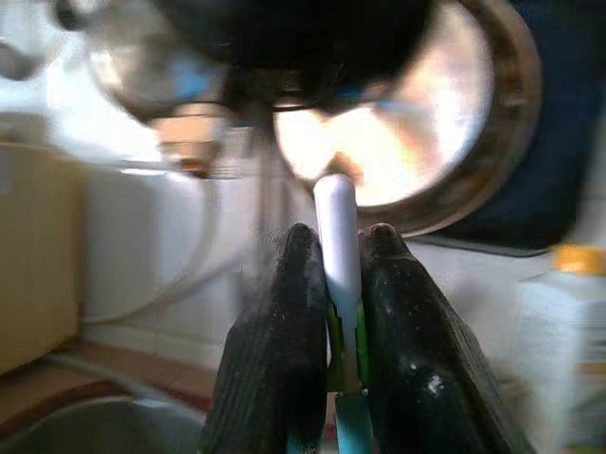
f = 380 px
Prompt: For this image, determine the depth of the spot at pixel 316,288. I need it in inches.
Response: about 2.8in

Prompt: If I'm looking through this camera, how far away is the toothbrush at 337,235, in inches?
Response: about 2.9in

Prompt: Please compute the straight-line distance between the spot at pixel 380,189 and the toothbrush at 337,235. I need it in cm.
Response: about 31.1cm

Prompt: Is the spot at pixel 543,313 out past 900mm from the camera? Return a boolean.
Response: false

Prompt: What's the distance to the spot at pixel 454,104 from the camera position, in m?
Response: about 0.336m

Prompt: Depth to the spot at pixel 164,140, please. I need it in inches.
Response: about 11.5in

